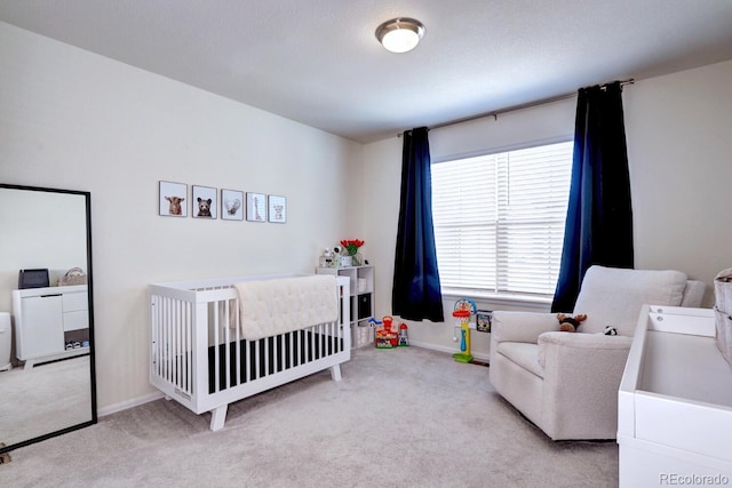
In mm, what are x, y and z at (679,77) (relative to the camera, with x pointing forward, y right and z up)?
(2502, 2210, 1176)

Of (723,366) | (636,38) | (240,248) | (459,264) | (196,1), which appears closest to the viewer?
(723,366)

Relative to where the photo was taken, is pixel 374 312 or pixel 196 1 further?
pixel 374 312

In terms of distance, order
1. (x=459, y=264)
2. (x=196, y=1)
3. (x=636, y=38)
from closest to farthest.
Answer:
1. (x=196, y=1)
2. (x=636, y=38)
3. (x=459, y=264)

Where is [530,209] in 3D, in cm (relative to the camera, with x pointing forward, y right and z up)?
(315, 145, 30)

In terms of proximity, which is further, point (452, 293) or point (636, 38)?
point (452, 293)

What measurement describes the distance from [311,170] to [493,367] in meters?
2.49

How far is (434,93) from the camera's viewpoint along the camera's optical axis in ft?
9.35

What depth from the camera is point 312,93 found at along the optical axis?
9.28 feet

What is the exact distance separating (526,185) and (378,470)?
8.45 feet

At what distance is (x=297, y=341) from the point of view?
2654 mm

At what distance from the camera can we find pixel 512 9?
72.1 inches

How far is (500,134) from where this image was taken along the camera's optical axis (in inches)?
129

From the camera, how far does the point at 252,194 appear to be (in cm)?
312

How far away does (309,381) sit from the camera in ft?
9.24

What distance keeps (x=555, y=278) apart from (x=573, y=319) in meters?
0.70

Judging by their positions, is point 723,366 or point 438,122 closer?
point 723,366

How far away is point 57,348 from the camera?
2.10 meters

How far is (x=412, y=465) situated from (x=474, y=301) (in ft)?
6.34

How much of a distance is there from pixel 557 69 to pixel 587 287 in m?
1.53

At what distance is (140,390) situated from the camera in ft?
8.02

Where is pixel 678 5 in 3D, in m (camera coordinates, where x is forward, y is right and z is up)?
(1.78, 1.57, 1.20)

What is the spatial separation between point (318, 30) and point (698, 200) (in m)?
2.74
